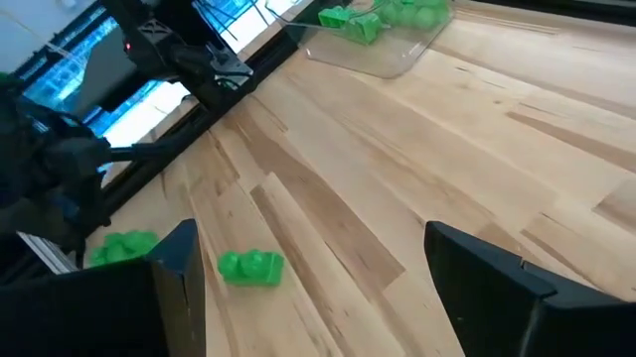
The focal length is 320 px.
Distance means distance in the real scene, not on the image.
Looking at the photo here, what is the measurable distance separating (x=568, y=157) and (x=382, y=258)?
0.597ft

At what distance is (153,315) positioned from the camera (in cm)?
5.0

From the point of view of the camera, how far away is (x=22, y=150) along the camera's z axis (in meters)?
0.35

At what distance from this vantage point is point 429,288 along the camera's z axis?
26.8 cm

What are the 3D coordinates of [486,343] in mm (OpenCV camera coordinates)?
(39, 40, 78)

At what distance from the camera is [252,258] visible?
0.33 meters

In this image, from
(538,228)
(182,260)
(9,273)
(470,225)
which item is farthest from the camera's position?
(9,273)

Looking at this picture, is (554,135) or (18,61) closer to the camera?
(554,135)

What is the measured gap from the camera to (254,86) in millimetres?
602

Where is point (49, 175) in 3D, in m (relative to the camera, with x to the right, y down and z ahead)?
(-0.323, -0.005, 0.375)

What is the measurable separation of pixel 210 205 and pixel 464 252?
436 millimetres

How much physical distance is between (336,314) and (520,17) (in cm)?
40.0

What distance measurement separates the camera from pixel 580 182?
25.7cm

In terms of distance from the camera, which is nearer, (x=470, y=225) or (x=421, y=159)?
(x=470, y=225)

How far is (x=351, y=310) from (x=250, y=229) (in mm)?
173

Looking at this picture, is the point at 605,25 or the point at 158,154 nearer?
the point at 605,25

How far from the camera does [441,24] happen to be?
441mm

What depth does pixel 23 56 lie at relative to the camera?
2.37m

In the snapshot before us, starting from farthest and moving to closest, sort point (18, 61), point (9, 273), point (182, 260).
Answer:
1. point (18, 61)
2. point (9, 273)
3. point (182, 260)

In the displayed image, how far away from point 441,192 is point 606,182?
123 millimetres

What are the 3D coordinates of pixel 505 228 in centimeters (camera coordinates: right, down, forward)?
(14.9, 4.1, 26.5)

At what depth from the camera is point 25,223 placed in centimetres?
34.1

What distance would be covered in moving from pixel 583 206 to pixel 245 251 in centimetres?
33.3
